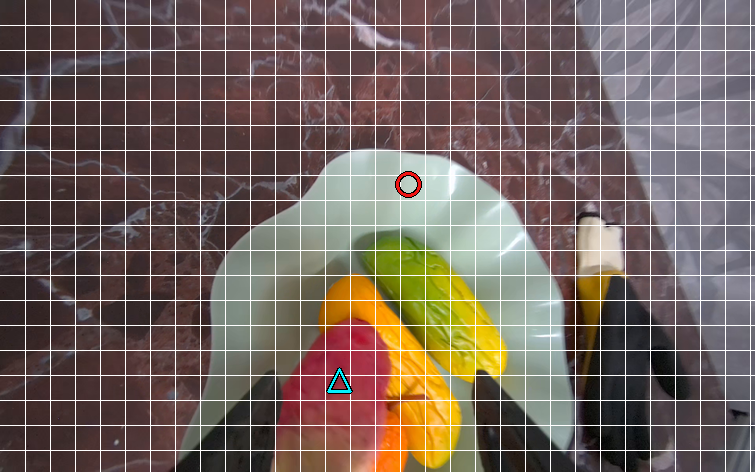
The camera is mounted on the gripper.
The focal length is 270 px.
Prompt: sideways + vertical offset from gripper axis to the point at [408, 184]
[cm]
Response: 2 to the right / 4 up

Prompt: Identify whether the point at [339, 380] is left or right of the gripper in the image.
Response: left

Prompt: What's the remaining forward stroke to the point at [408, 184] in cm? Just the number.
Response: 10

